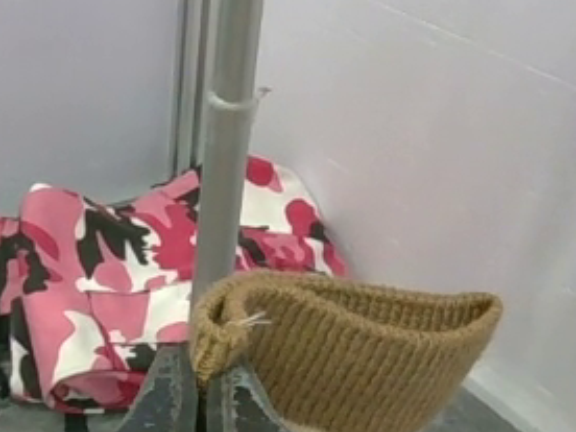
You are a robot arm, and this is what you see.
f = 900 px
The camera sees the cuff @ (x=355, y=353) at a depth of 14.5 cm.
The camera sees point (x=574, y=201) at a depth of 63.0 cm.
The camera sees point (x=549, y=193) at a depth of 64.5 cm.
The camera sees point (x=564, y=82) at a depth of 62.2 cm.
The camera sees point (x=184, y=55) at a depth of 93.8 cm.
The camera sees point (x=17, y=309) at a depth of 65.5 cm.
